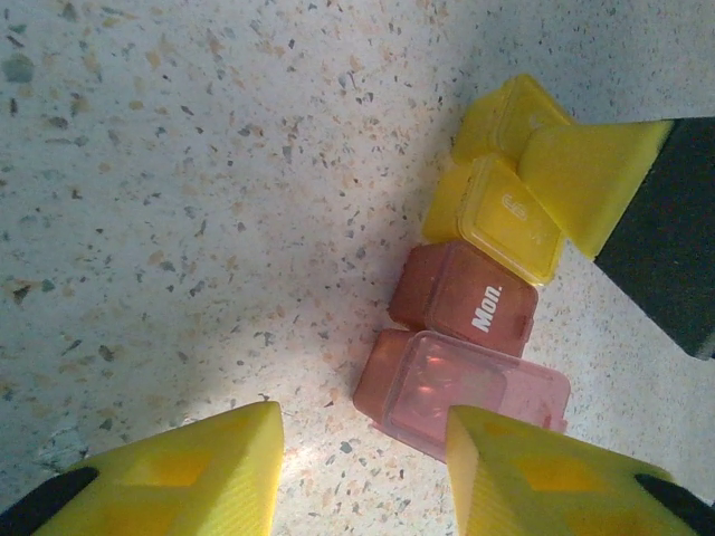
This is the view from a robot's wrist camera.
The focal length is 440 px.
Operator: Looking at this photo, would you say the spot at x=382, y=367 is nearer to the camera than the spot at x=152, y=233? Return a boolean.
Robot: false
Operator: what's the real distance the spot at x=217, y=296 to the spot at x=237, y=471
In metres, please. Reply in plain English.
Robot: The distance separating the spot at x=217, y=296 and the spot at x=237, y=471 is roughly 0.046 m.
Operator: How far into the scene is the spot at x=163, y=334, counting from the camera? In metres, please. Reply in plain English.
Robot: The spot at x=163, y=334 appears at a camera distance of 0.095 m.
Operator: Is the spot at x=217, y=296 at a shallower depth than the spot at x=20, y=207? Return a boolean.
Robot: false
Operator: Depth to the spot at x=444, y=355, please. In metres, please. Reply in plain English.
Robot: The spot at x=444, y=355 lies at roughly 0.113 m from the camera.
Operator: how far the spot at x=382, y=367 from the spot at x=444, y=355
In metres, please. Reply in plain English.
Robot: Taking depth into account, the spot at x=382, y=367 and the spot at x=444, y=355 are 0.019 m apart.
